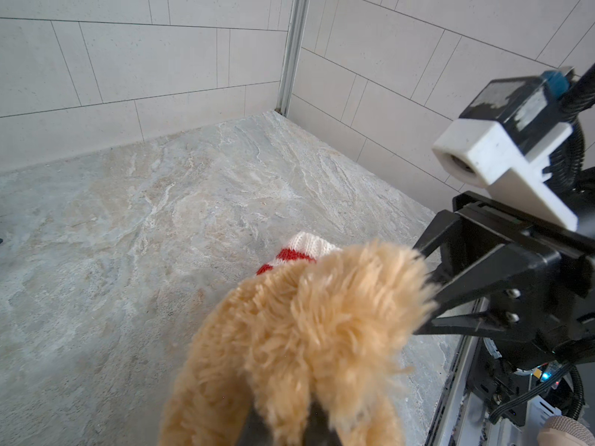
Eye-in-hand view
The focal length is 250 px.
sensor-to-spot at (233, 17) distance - 0.607 m.
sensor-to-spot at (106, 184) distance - 0.446 m.
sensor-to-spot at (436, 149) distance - 0.159 m.
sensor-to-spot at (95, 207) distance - 0.404 m.
